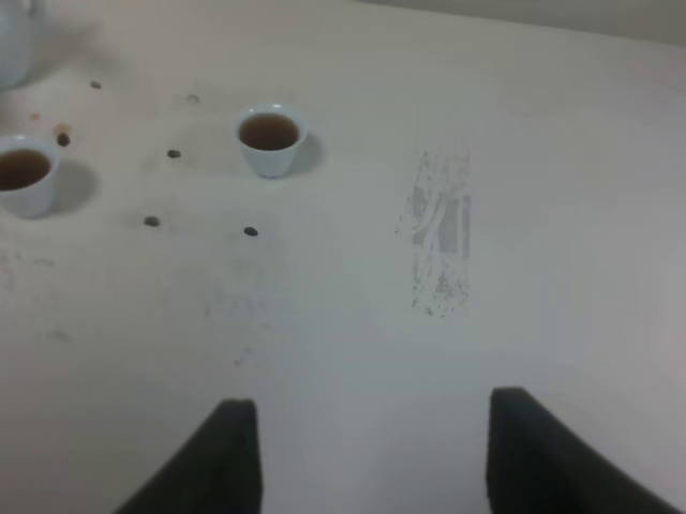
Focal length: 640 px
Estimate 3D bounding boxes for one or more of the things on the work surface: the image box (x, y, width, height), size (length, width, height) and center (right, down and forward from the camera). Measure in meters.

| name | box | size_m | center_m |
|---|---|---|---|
| small white cup | [234, 104, 74, 75] | [0.052, 0.031, 0.030] | [-0.052, -0.072, 0.478] |

